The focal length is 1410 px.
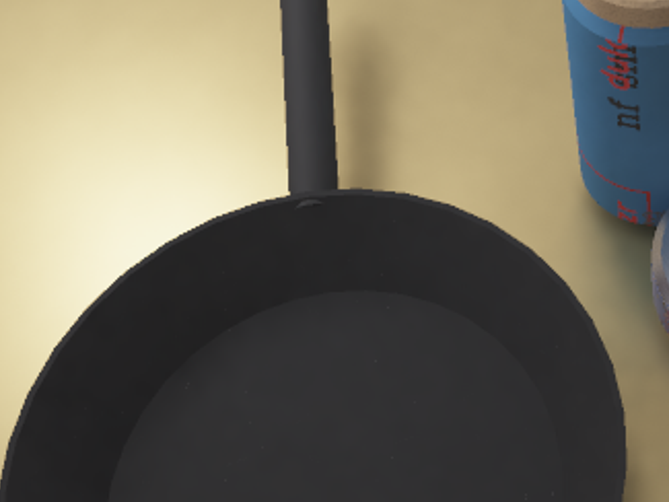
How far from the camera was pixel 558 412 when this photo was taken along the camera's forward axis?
0.573 meters

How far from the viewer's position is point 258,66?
0.712 m

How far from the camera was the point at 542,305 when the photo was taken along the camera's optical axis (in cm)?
57.4

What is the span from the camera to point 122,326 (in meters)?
0.611

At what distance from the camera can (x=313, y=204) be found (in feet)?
2.001

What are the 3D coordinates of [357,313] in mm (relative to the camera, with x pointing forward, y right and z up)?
(623, 10, -27)

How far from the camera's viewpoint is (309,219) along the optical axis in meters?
0.615

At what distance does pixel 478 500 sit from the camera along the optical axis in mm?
568

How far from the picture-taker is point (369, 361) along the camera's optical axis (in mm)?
610

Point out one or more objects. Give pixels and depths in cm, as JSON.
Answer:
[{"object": "pan", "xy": [313, 435], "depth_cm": 59.8}]

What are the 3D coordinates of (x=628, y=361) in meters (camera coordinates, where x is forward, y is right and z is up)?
(0.588, 0.124, -0.047)
